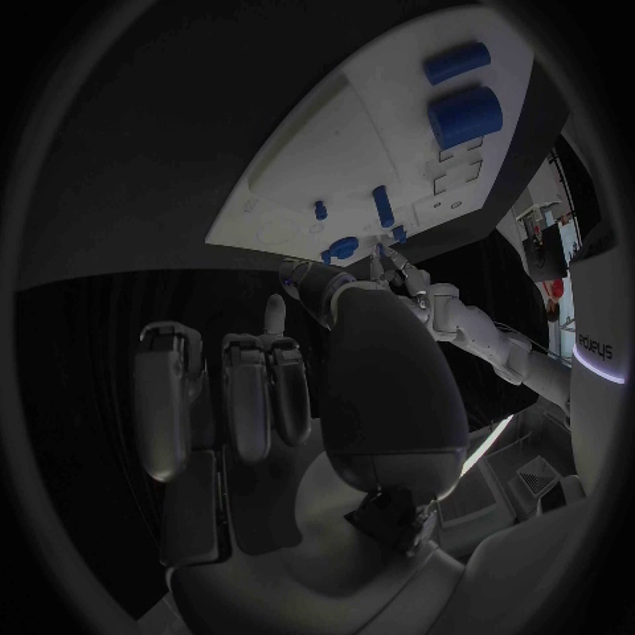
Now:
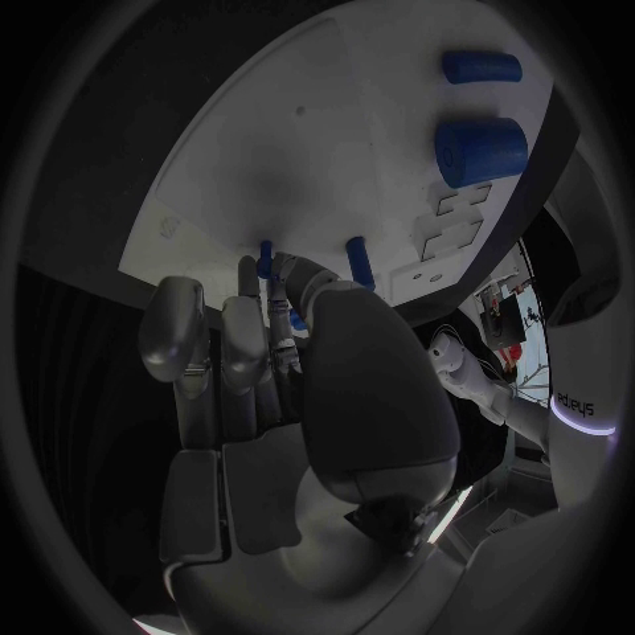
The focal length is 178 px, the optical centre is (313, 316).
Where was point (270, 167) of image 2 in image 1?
[321, 162]
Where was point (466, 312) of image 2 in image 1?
[507, 237]
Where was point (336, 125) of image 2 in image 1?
[357, 133]
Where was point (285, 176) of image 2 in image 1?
[330, 164]
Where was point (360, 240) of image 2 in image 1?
[382, 188]
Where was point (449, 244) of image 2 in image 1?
[456, 179]
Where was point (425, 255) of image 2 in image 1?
[437, 190]
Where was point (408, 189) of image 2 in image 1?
[413, 147]
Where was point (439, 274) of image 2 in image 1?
[459, 201]
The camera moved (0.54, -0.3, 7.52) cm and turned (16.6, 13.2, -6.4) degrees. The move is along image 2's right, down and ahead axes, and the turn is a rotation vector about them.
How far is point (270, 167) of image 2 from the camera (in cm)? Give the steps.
Same point in image 1: (321, 162)
Lens distortion: too large to triangulate
Depth ≈ 7.5 cm
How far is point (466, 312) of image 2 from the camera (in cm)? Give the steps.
Same point in image 1: (507, 237)
Lens distortion: too large to triangulate
Depth ≈ 127.7 cm
